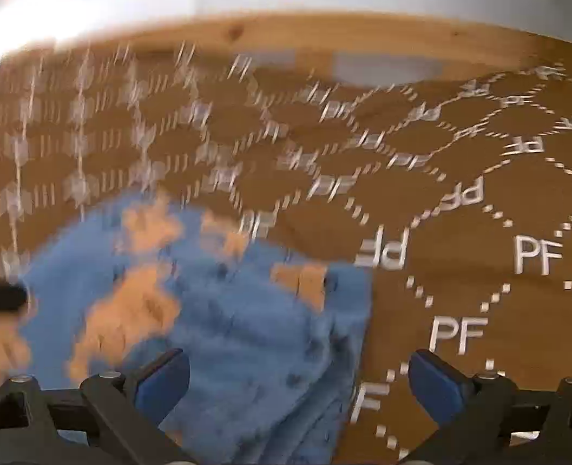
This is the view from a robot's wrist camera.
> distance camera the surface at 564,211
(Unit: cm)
22.7 centimetres
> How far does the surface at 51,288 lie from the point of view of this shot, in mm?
224 millimetres
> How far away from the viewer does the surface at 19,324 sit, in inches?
8.0 inches
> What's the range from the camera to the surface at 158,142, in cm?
43.3 centimetres
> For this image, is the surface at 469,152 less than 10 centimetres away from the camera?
no
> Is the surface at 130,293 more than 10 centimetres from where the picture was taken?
yes
